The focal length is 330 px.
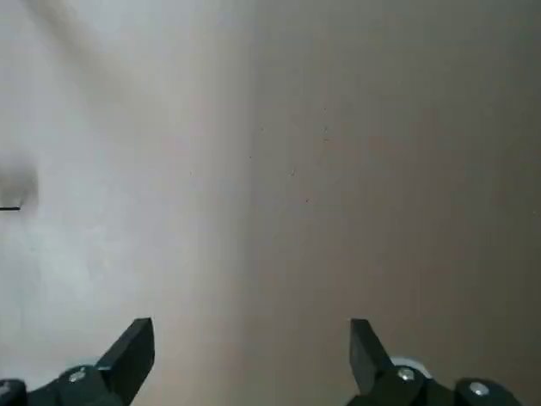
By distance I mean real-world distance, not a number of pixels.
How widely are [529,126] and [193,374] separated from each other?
78.9 cm

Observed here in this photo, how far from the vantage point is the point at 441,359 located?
0.635 metres

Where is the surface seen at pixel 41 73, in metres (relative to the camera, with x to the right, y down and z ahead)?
(-0.427, -0.241, 0.621)

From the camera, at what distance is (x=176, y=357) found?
65.5cm

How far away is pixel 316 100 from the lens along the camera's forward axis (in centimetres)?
60.8

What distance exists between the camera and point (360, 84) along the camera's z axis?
60.3 centimetres

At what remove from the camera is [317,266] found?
63.1 cm

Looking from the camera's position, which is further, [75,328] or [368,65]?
[75,328]

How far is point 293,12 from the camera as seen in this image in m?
0.597

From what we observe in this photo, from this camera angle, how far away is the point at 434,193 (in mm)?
613

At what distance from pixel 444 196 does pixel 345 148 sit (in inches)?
8.06

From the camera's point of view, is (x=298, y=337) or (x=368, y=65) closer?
(x=368, y=65)

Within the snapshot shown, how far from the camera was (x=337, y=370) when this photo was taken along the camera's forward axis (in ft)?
2.112

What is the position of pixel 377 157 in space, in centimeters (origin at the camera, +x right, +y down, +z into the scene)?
(19.6, -8.3, 61.2)

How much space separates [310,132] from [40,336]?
66.7cm

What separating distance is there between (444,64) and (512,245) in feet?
1.178

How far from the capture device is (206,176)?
2.052 feet

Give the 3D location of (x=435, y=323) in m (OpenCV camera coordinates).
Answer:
(0.317, 0.232, 0.630)

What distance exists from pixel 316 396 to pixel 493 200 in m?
0.506

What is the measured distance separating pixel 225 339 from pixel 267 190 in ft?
0.992
